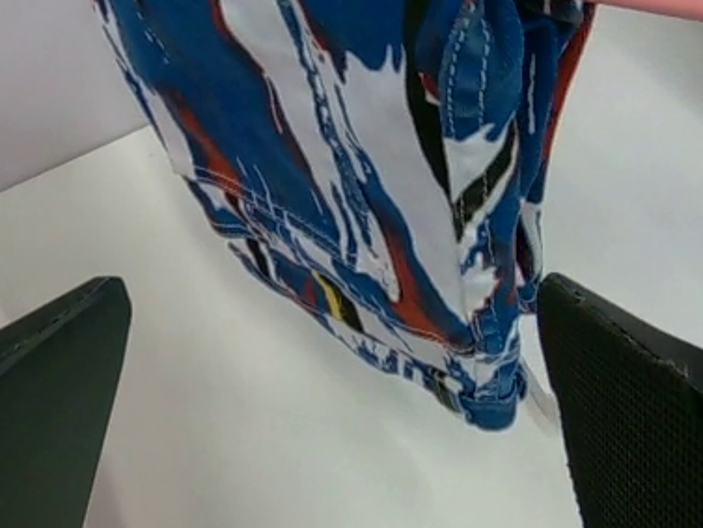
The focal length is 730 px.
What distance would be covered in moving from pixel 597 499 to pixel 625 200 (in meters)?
0.490

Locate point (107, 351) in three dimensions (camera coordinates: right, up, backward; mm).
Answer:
(-47, -17, -138)

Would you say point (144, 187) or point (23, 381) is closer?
point (23, 381)

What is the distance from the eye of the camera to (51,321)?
0.381 feet

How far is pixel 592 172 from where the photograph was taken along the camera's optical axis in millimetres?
588

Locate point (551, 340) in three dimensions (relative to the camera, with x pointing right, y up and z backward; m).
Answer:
(0.038, -0.014, -0.144)

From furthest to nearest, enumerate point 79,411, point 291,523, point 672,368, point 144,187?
point 144,187
point 291,523
point 79,411
point 672,368

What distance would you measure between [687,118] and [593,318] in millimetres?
560

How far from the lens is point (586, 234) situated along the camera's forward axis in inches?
21.94

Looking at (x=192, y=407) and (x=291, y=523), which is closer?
(x=291, y=523)

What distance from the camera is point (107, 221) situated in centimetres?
60.1

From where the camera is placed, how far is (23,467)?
10.4 cm

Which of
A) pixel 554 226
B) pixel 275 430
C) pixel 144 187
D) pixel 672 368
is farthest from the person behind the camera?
pixel 144 187

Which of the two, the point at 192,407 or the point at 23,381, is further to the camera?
the point at 192,407

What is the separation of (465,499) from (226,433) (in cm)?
16.0

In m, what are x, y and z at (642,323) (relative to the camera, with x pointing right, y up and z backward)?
(0.046, -0.009, -0.117)

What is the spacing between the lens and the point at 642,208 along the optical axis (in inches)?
22.27

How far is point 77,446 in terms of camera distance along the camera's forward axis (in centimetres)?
12.4

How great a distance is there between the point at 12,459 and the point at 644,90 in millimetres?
635

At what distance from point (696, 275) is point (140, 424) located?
0.406 metres

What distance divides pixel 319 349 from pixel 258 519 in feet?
0.394

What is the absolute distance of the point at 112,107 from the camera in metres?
0.624

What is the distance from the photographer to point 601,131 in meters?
0.609
